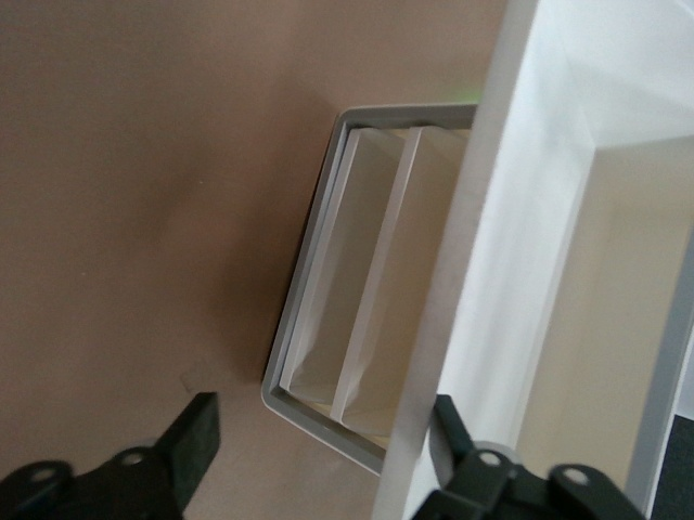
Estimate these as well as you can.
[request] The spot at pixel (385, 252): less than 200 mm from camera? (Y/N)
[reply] N.
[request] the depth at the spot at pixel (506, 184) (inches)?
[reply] Roughly 6.8 in.
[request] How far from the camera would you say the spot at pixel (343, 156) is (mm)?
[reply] Roughly 387 mm.
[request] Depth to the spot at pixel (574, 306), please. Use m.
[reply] Roughly 0.275 m.
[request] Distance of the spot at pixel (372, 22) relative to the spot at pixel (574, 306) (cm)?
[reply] Roughly 31.6 cm.
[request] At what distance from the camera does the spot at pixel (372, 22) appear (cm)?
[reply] Roughly 40.1 cm.
